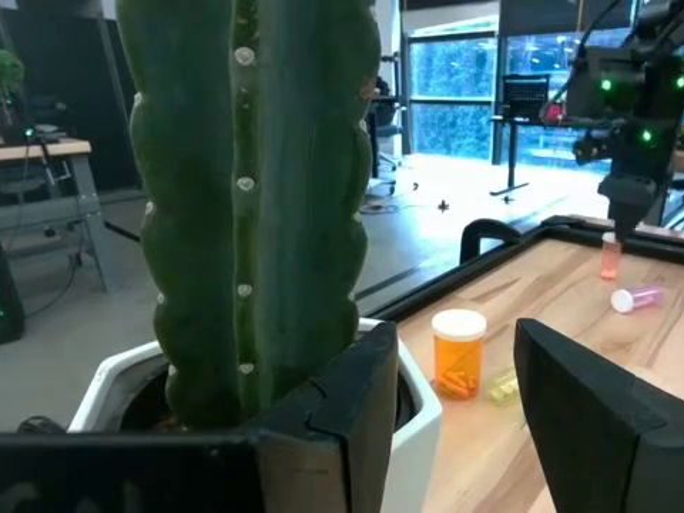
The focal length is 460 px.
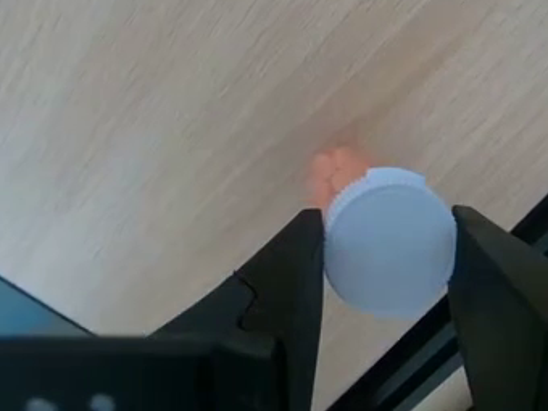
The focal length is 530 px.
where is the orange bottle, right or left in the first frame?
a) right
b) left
a
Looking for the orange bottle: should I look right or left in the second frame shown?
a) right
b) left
a
